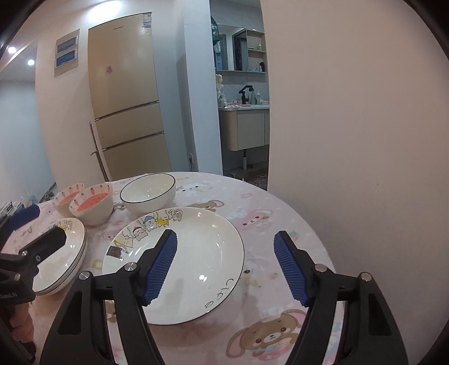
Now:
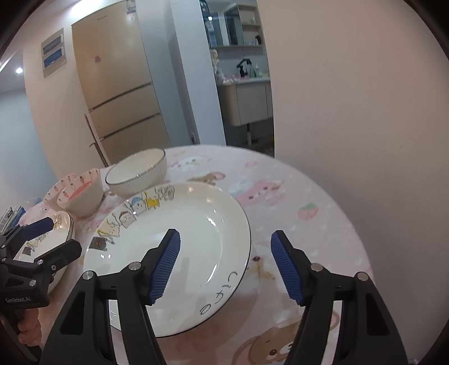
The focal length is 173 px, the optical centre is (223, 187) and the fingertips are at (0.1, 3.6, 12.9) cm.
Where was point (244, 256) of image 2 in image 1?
[239, 267]
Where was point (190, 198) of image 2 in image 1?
[196, 221]
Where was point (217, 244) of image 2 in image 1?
[218, 257]
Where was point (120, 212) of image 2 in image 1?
[134, 227]
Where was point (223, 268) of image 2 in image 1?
[222, 275]
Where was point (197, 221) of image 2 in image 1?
[200, 239]
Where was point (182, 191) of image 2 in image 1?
[189, 215]
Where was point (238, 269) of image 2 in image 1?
[234, 277]
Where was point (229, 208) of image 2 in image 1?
[227, 230]
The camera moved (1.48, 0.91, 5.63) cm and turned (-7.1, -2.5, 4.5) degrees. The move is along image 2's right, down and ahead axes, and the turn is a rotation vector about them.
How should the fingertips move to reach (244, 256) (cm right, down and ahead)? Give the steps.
Same point in image 1: (239, 267)
Lens distortion: too large to triangulate
Depth by eye ≈ 13.6 cm
Right of the camera ≈ 1.8 cm
Down from the camera ≈ 5.8 cm
From the fingertips = (right, down, depth) - fingertips = (1.8, 5.8, 13.6) - (0.1, 3.6, 12.9) = (1.7, 2.2, 0.7) cm
Between the fingers? no
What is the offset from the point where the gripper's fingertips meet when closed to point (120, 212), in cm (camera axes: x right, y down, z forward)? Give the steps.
Same point in image 1: (134, 227)
Lens distortion: too large to triangulate
Depth by eye ≈ 21.9 cm
Right of the camera ≈ -15.1 cm
Down from the camera ≈ 3.6 cm
From the fingertips = (right, down, depth) - fingertips = (-15.1, 3.6, 21.9) - (0.1, 3.6, 12.9) = (-15.2, 0.0, 9.0) cm
Between the fingers? no
